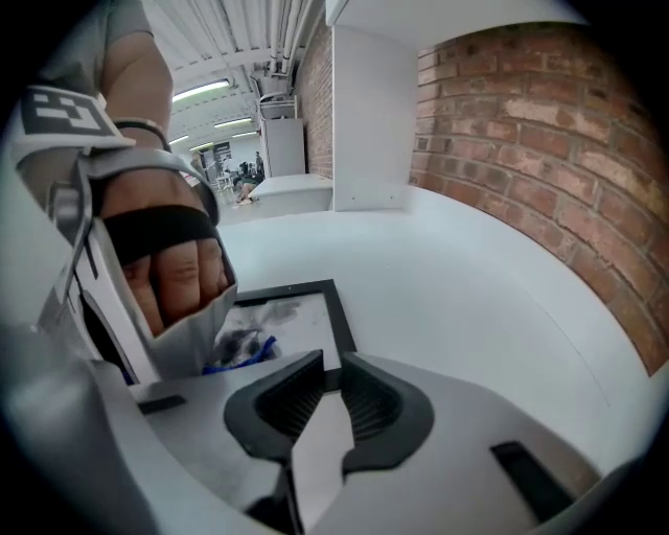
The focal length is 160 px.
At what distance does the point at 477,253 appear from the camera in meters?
0.255

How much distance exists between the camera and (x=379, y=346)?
13.2 cm

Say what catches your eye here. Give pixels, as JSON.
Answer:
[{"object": "brick wall", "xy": [543, 135]}]

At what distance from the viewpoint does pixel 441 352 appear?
122 millimetres

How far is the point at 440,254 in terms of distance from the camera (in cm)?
25.3

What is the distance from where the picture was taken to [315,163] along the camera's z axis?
1625 millimetres

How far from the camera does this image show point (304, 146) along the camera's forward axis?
176.5cm

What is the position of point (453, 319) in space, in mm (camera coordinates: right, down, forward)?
(133, 53, 149)

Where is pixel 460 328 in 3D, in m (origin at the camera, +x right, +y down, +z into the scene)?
(0.137, 0.062, 0.139)

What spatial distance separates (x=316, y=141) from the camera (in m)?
1.424

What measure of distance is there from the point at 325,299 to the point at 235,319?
97 mm

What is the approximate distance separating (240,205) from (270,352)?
3.864 meters

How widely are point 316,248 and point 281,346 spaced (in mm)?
175

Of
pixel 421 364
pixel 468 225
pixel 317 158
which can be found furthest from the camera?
pixel 317 158

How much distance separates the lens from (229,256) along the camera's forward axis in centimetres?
24.9

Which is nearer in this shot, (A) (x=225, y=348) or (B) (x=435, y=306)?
(A) (x=225, y=348)

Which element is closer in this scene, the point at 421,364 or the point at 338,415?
the point at 338,415

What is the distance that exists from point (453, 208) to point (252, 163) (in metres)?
3.754
